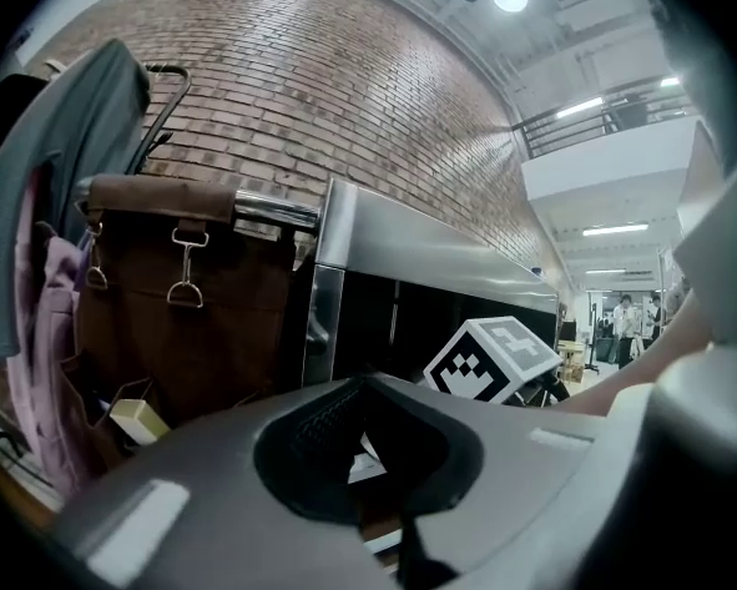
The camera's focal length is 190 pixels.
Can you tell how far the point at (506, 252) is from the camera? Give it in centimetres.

136 cm

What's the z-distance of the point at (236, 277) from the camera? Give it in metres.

0.14 m

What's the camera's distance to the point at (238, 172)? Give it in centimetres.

45 cm

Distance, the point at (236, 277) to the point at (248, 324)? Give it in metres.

0.04 m

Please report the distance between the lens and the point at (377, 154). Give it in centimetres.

71 cm

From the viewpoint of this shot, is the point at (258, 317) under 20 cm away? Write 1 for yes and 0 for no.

1

